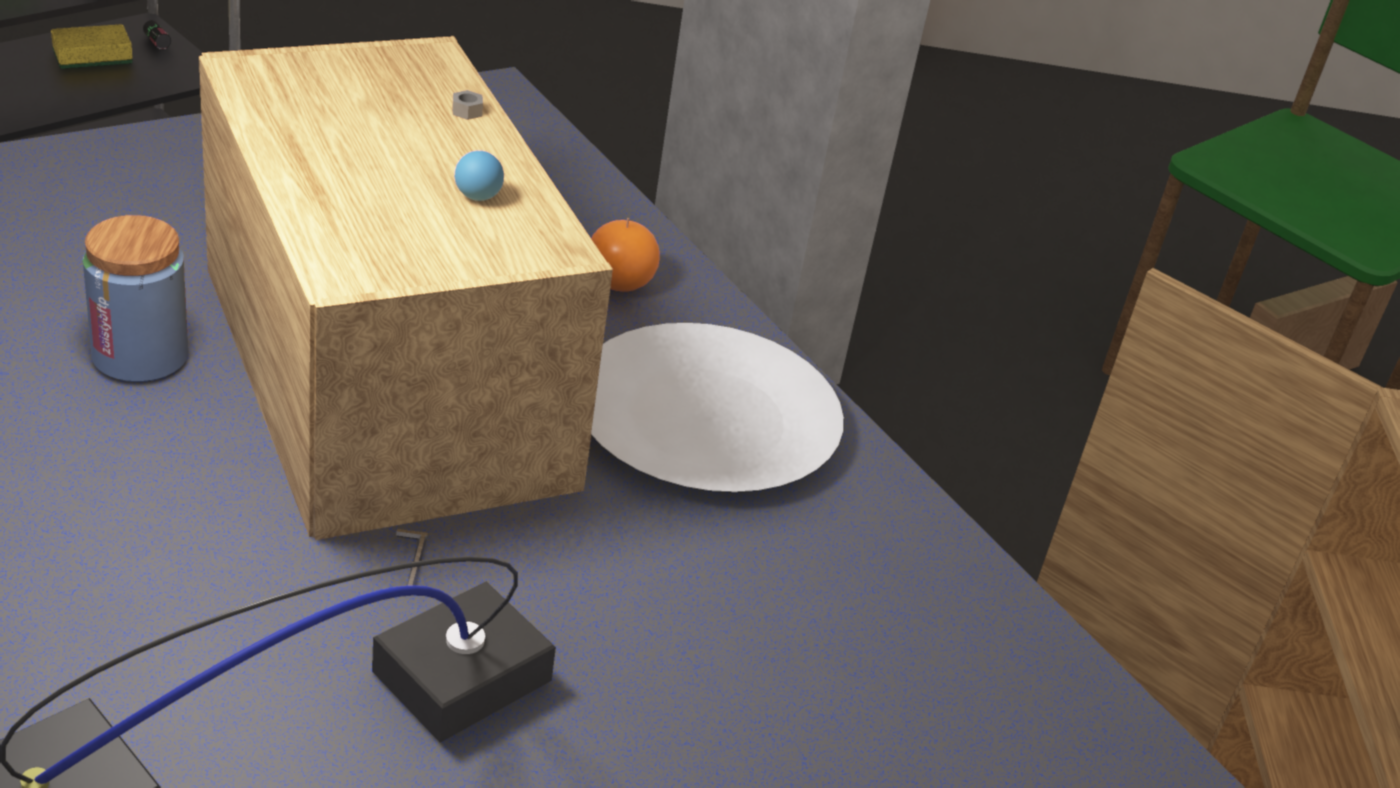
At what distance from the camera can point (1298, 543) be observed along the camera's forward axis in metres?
2.121

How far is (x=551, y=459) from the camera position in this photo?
1.417 meters

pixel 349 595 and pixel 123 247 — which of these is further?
pixel 123 247

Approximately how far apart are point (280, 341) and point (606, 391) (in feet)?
1.051

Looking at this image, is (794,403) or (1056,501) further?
(1056,501)

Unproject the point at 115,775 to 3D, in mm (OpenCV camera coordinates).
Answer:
(-350, 228, 1022)

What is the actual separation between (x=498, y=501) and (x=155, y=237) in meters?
0.368

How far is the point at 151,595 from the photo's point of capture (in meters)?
1.290

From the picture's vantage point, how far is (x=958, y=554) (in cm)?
145.8

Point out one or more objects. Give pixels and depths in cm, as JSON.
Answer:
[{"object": "plate", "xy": [713, 407], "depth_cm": 156.7}, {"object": "hex key", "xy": [418, 552], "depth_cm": 136.0}]

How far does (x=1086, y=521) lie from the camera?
2332 mm

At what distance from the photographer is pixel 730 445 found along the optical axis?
152.6 cm

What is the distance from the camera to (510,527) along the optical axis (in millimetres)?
1406

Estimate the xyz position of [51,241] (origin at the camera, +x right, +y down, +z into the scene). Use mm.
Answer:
(-621, -146, 1636)

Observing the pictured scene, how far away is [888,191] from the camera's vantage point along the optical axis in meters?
3.695

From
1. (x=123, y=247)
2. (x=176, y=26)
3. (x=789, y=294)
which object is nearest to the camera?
(x=123, y=247)

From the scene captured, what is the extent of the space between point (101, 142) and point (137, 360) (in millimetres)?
425

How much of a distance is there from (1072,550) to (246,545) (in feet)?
4.422
